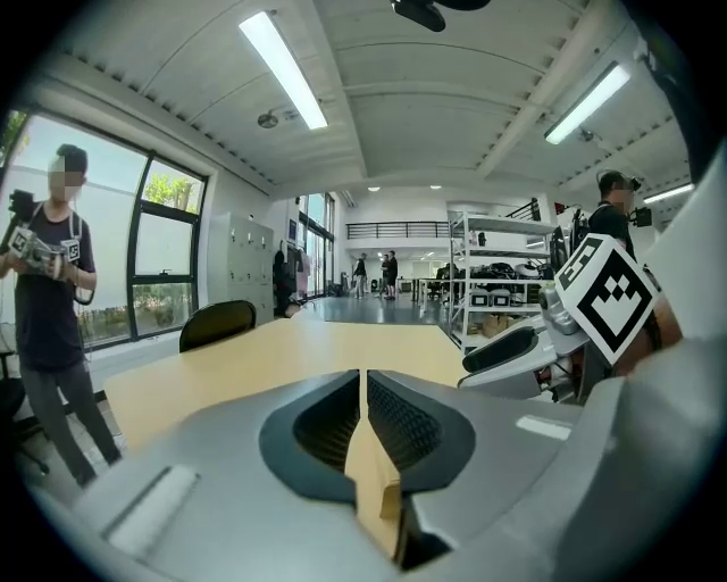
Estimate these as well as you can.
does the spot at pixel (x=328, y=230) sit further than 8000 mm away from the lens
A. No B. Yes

A

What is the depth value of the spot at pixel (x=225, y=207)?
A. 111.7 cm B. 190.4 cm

B

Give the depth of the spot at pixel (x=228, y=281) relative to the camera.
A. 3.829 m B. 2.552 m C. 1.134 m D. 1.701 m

D

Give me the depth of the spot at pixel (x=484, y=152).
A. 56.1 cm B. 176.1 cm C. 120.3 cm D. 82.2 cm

B

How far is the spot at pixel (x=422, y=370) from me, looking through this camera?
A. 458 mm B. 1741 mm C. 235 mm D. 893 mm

A

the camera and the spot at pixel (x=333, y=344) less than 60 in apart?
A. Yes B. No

A

